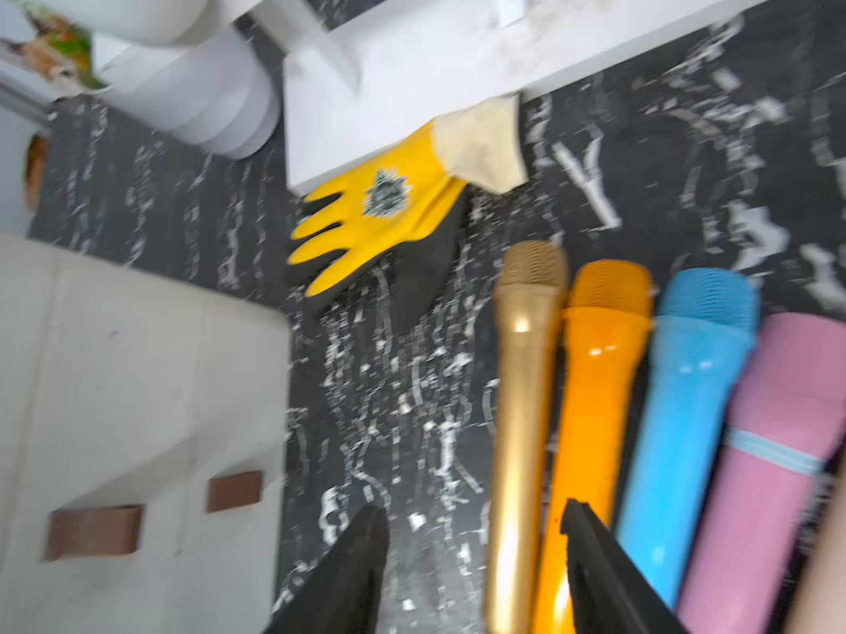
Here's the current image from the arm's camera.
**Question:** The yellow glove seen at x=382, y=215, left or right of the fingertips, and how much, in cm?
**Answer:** That's 7.7 cm to the left.

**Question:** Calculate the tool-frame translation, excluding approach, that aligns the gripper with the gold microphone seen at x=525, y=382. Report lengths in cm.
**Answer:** Move 2.8 cm to the right and 4.2 cm down.

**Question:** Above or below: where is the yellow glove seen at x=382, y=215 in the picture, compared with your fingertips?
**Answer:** The yellow glove seen at x=382, y=215 appears above the fingertips in the picture.

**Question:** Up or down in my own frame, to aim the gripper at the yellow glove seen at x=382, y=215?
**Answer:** In gripper coordinates, the vertical direction toward the yellow glove seen at x=382, y=215 is up.

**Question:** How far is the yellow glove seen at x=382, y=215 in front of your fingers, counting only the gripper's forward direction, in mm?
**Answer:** Roughly 227 mm.

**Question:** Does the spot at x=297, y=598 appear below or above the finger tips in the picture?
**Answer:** In the picture, the spot at x=297, y=598 is below the finger tips.

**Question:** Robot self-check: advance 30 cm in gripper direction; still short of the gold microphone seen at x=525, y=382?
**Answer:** No

